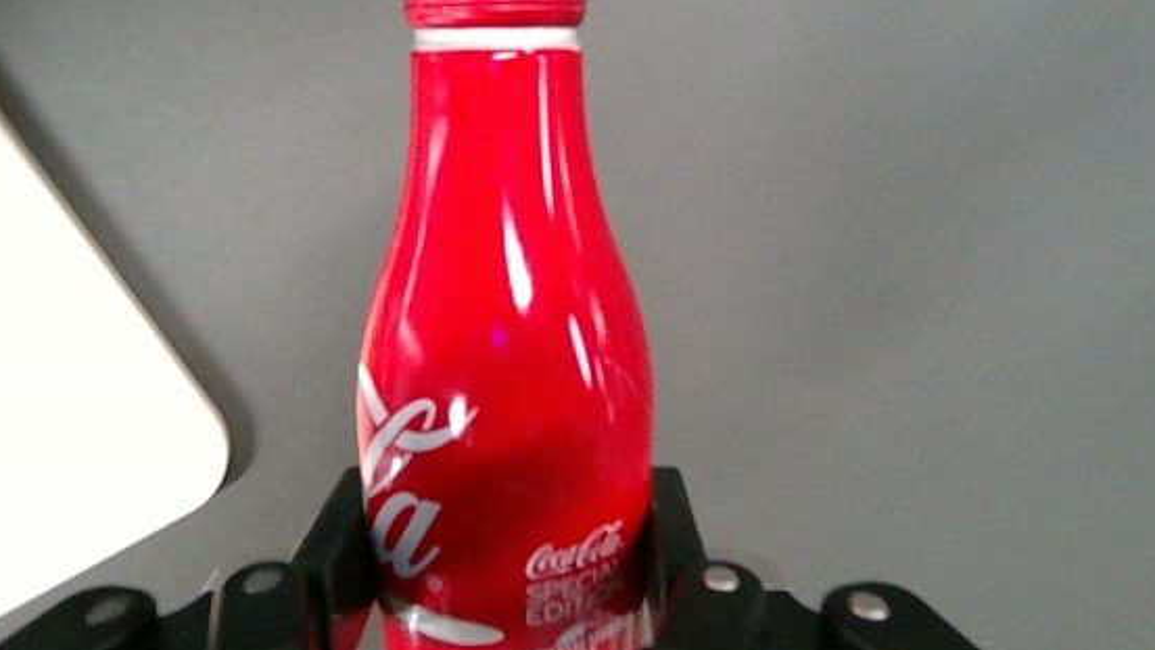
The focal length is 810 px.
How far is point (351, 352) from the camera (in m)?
0.362
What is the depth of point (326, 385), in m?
0.365
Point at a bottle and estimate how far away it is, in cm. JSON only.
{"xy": [504, 375], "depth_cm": 11.0}
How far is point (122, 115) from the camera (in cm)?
33.5
